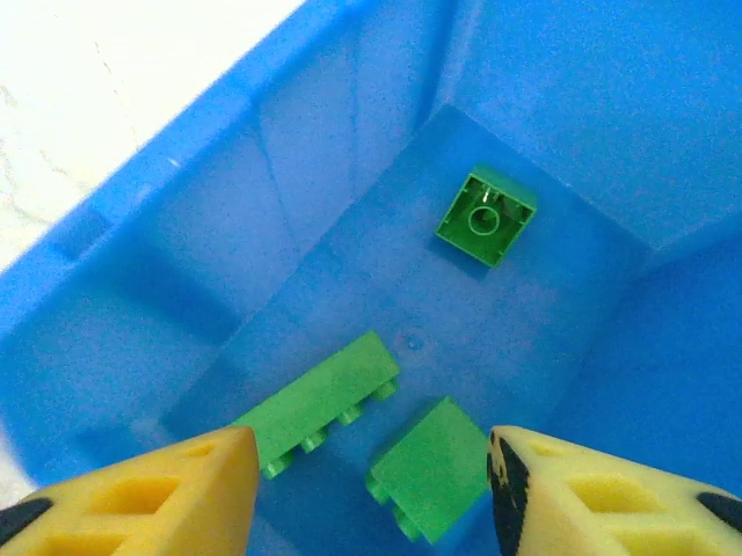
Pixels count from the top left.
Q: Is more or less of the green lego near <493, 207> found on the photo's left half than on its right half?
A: less
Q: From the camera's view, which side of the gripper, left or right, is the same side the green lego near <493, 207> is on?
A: right
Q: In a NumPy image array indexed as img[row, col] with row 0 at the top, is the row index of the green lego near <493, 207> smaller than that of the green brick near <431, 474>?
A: yes
